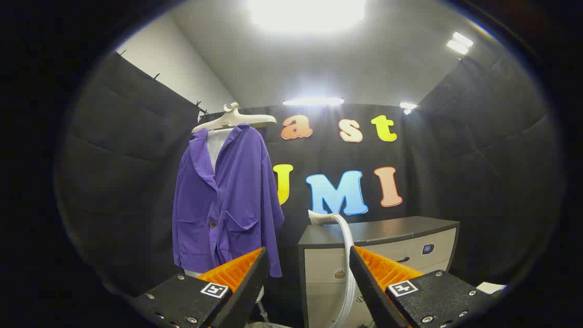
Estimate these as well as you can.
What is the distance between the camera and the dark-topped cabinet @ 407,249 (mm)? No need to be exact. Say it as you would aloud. three hundred twenty-two millimetres
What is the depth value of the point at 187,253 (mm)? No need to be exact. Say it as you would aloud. four hundred eight millimetres
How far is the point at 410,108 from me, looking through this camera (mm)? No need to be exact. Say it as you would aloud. one thousand sixty-five millimetres
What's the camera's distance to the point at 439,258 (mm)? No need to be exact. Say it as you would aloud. two hundred seventy-six millimetres
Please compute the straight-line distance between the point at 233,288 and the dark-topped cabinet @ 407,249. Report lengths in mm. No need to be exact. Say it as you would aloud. four hundred sixty-two millimetres
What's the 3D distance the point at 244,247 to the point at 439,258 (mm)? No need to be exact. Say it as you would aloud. six hundred three millimetres
